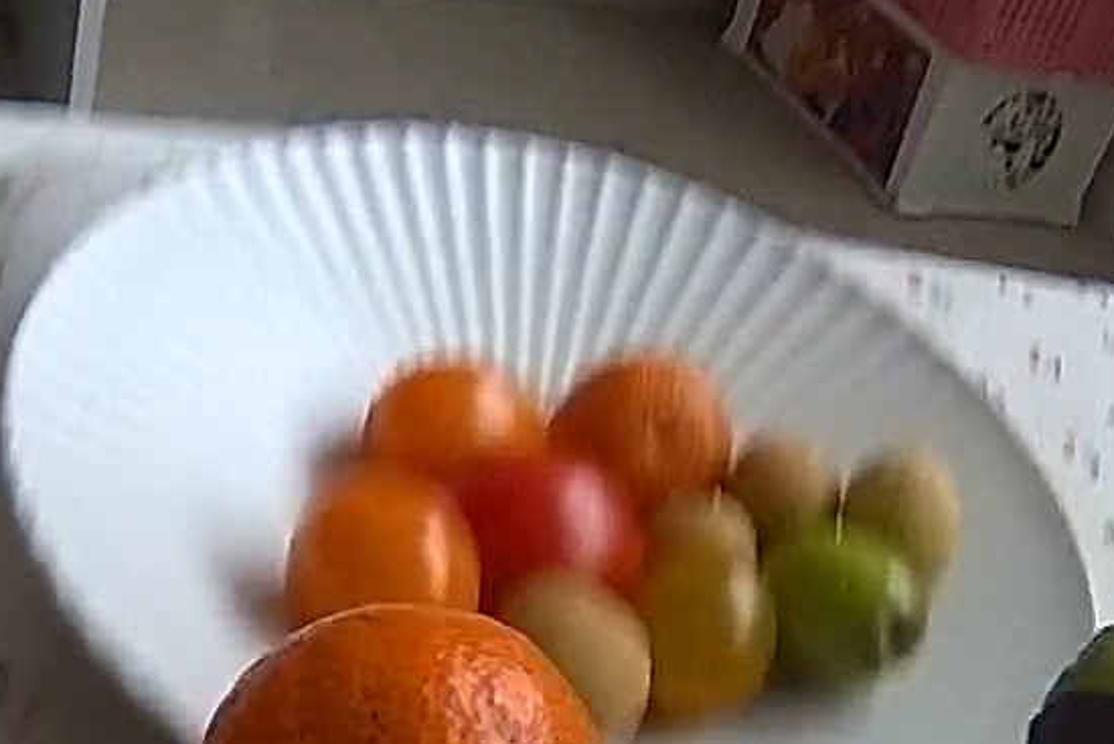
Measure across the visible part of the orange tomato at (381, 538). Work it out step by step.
Physical span ≈ 2.9 cm
Edge pixels: (290, 546), (468, 531)
Span in the image = √((468 - 290)² + (546 - 531)²) = 179 px
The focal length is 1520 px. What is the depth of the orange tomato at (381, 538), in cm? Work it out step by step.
Depth = focal length × physical span / span in the image = 1520 × 2.9 / 179 = 24.6 cm
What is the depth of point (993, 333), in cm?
42.2
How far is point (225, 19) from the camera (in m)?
1.25
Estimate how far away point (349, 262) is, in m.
0.33
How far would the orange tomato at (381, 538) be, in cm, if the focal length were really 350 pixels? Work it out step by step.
Depth = focal length × physical span / span in the image = 350 × 2.9 / 179 = 5.7 cm
